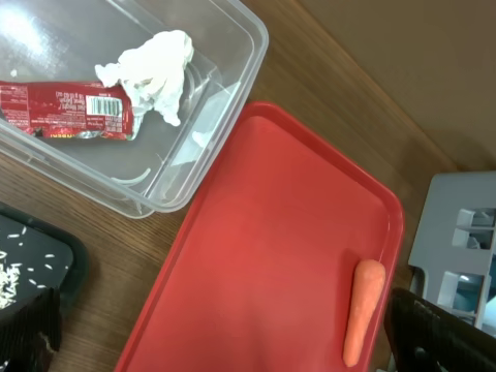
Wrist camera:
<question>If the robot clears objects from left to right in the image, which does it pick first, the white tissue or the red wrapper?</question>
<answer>the red wrapper</answer>
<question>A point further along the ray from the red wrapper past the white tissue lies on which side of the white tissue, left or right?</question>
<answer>right</answer>
